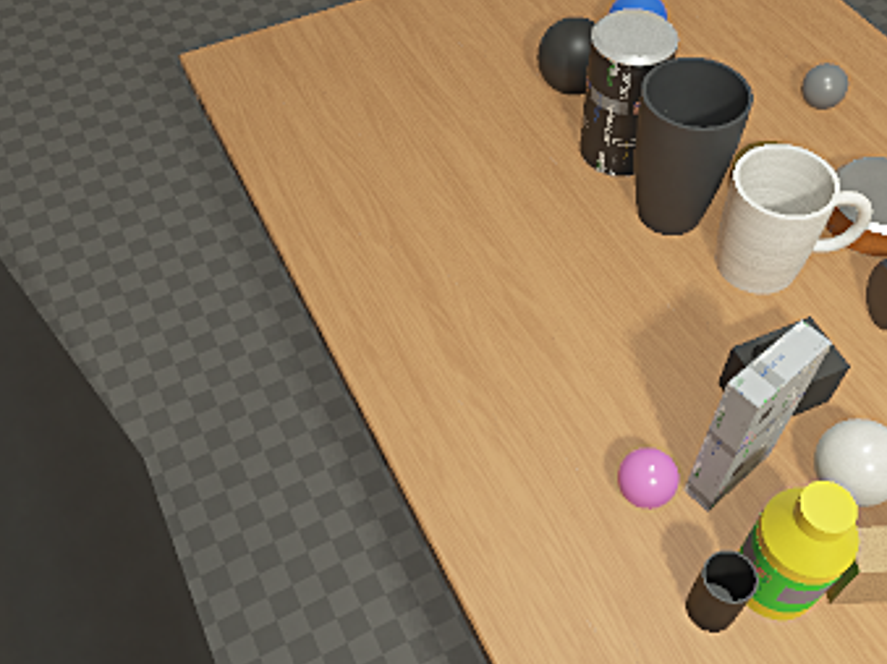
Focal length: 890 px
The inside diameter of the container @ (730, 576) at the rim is 3 centimeters.
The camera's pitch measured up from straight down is 36 deg.
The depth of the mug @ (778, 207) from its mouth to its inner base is 9 centimeters.
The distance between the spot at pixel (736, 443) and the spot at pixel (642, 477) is 7 centimeters.
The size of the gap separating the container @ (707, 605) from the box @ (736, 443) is 5 centimeters.
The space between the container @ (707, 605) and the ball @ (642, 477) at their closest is 5 centimeters.
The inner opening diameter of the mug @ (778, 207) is 7 centimeters.
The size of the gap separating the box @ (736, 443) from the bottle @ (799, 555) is 3 centimeters.
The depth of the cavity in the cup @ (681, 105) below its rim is 12 centimeters.
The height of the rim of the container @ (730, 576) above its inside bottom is 5 centimeters.
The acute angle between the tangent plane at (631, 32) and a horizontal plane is 0 deg.
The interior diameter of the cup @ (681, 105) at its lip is 7 centimeters.
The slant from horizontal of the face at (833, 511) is 0 deg.
